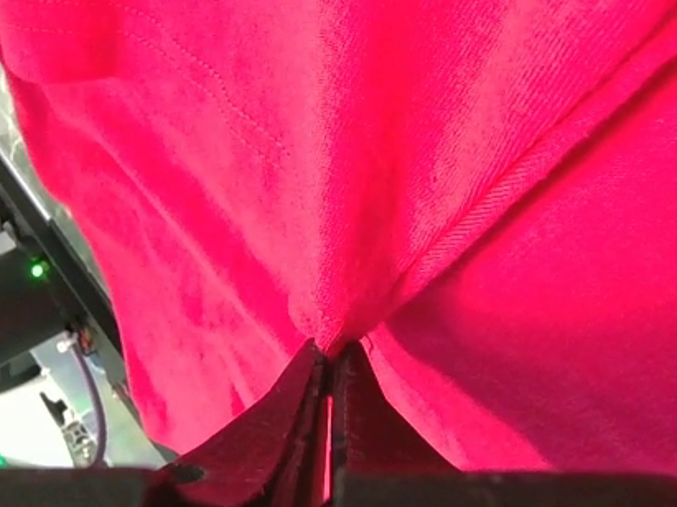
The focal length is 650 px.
<question>Assess if the surface at (252, 183) is at a larger distance from the camera than the surface at (142, 386).
1: No
2: Yes</question>
<answer>1</answer>
<question>What distance separates the surface at (208, 455) from the surface at (144, 339)?
1: 270 mm
2: 132 mm
3: 553 mm</question>
<answer>1</answer>
<question>From the viewpoint of this shot, is the surface at (144, 339) under 100 mm away?
1: Yes
2: No</question>
<answer>2</answer>
